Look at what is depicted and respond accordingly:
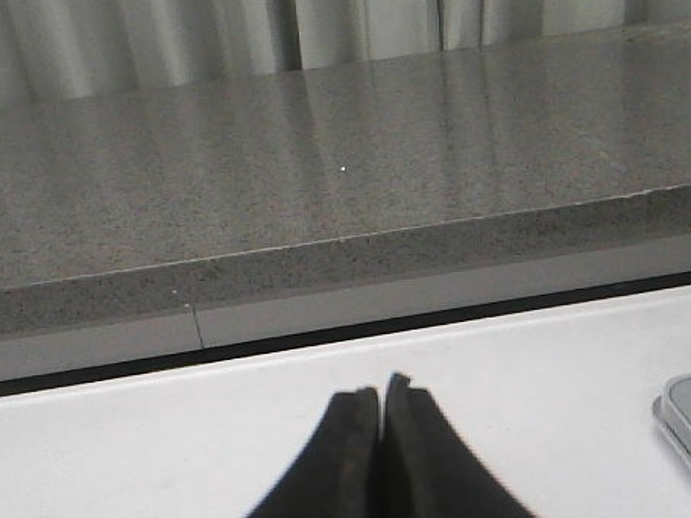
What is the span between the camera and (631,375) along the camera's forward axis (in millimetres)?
537

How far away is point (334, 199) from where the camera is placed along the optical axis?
2.141ft

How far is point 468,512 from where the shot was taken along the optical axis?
81 mm

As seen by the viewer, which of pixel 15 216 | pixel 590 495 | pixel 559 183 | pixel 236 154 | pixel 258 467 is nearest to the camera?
pixel 590 495

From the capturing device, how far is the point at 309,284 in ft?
1.958

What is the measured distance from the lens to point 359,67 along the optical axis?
1116mm

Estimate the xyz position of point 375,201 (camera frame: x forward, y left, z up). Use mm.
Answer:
(637, -26, 49)

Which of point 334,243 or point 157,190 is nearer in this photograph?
point 334,243

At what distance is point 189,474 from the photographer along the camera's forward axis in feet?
1.659

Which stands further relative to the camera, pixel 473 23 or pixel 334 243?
pixel 473 23

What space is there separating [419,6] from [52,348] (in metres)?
0.765

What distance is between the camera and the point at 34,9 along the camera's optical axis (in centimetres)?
109.9

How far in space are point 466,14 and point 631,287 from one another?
2.110 ft

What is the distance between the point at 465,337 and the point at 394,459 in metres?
0.509

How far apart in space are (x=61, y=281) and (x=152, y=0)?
655 millimetres

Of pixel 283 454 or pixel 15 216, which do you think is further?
pixel 15 216

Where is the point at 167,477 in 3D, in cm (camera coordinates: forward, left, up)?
(50.5, 11.9, -14.6)

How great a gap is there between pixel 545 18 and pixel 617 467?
91.0 centimetres

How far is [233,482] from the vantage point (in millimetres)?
493

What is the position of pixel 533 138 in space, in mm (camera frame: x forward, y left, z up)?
(730, -186, 119)

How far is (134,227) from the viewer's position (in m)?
0.654

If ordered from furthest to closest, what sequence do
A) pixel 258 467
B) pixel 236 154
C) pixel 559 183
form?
pixel 236 154 > pixel 559 183 > pixel 258 467

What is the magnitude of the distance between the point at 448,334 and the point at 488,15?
70.4cm
